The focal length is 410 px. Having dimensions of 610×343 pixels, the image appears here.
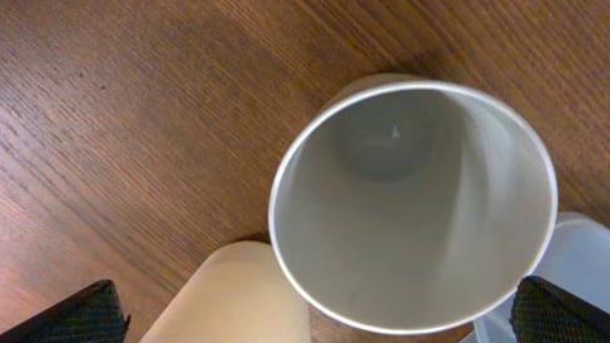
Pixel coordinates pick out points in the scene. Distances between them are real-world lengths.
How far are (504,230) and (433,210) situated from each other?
0.135 ft

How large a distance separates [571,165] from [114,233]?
0.232 m

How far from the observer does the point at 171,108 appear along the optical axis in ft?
0.642

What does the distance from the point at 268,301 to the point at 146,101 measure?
0.108 m

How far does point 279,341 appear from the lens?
0.150 m

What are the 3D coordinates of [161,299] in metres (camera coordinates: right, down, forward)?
(-0.080, 0.072, 0.237)

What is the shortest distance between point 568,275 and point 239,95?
0.185m

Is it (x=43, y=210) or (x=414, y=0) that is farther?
(x=43, y=210)

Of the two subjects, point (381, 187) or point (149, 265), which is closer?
point (381, 187)

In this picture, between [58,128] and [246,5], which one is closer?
[246,5]

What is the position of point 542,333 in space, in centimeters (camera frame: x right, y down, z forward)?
(4.9, 3.4, 8.4)

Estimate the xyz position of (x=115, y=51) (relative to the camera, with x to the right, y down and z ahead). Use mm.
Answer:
(-86, -55, 189)

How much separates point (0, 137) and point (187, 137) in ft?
0.317

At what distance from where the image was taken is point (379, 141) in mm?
191

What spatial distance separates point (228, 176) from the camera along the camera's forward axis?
0.206 metres

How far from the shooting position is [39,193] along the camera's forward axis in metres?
0.220

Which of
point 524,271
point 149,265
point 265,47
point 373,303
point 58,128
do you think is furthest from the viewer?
point 149,265

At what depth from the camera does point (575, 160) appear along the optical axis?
184mm

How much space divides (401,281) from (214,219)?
109 millimetres

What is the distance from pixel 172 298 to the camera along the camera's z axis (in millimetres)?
236

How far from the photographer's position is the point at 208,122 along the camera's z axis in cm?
19.6

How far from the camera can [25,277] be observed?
0.790 feet

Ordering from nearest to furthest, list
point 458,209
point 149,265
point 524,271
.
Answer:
point 524,271 < point 458,209 < point 149,265
